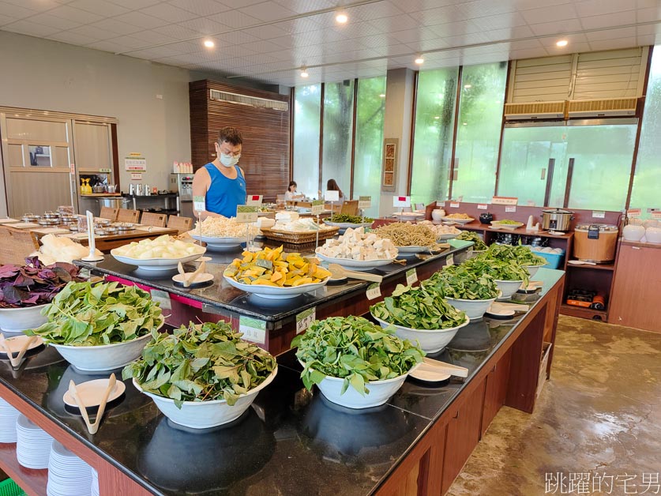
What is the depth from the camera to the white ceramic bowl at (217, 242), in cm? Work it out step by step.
Opposite edges: (189, 235), (245, 239)
True span across the view ≈ 30.6 cm
Apparent span = √((245 - 189)² + (239 - 235)²) = 56 px
Focal length ≈ 420 px
Distance = focal length × true span / apparent span = 420 × 30.6 / 56 = 229.5 cm
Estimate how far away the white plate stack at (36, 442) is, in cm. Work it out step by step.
Opposite edges: (24, 415), (24, 467)
True span across the view ≈ 16.2 cm
Apparent span = 467 - 415 = 52 px
Distance = focal length × true span / apparent span = 420 × 16.2 / 52 = 130.8 cm
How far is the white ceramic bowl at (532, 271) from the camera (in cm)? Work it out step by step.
Opposite edges: (522, 266), (542, 266)
True span across the view ≈ 12.5 cm
Apparent span = 542 - 522 = 20 px
Distance = focal length × true span / apparent span = 420 × 12.5 / 20 = 262.5 cm
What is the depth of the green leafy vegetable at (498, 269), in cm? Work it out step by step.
Opposite edges: (474, 261), (529, 276)
True span across the view ≈ 30.5 cm
Apparent span = √((529 - 474)² + (276 - 261)²) = 57 px
Distance = focal length × true span / apparent span = 420 × 30.5 / 57 = 224.7 cm
